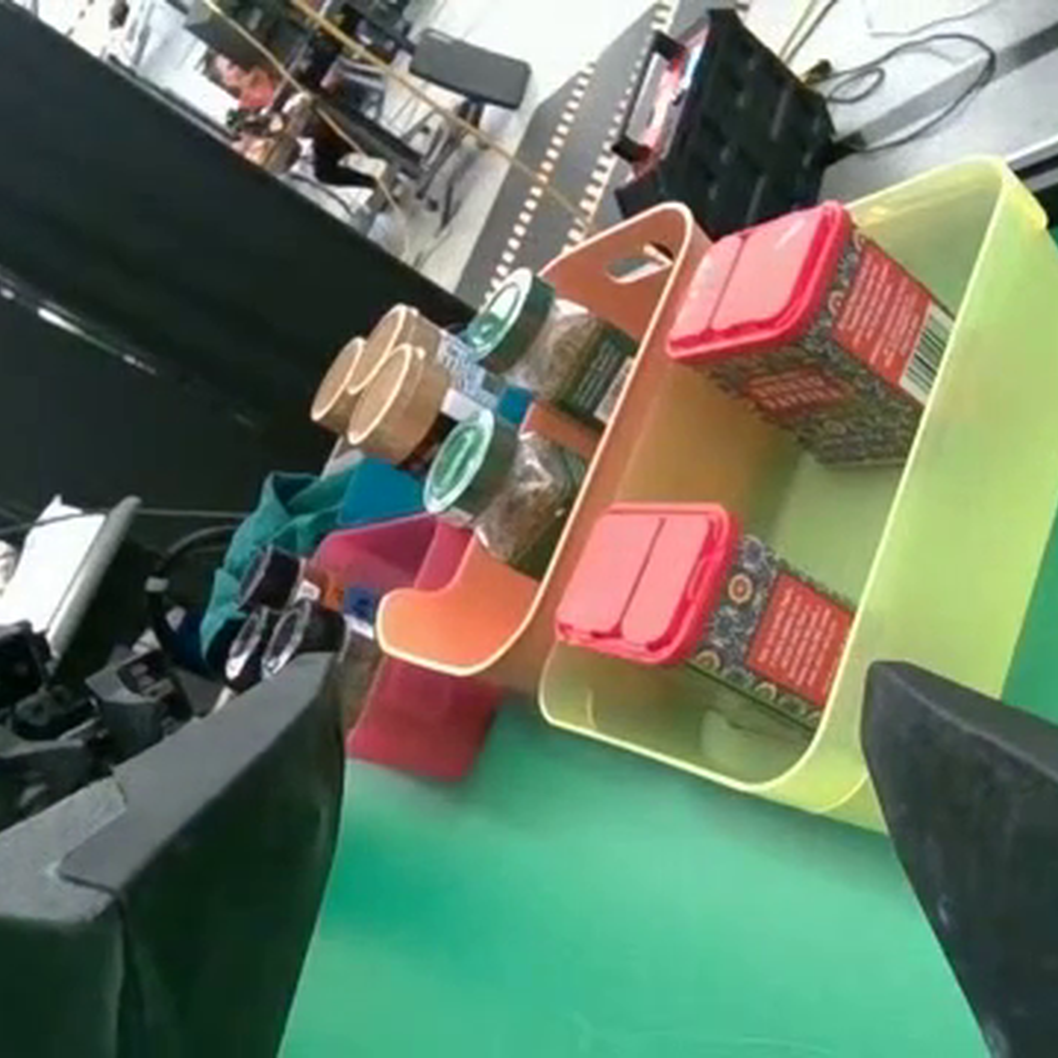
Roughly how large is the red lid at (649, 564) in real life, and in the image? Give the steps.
Physical span ≈ 4.5 cm
Edges: (621, 655), (668, 507)
Span in the image = √((668 - 621)² + (655 - 507)²) = 155 px
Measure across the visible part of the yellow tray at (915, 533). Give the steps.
Physical span ≈ 14.1 cm
Edges: (626, 398), (1047, 531)
Span in the image = √((1047 - 626)² + (531 - 398)²) = 442 px
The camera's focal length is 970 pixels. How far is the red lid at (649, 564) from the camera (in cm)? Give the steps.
Distance = focal length · physical span / span in the image = 970 · 4.5 / 155 = 28.2 cm
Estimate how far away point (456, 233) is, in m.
4.451
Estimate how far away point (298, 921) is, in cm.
9.3
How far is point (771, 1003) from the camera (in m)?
0.275
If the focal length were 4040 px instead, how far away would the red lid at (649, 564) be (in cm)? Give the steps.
Distance = focal length · physical span / span in the image = 4040 · 4.5 / 155 = 117.3 cm
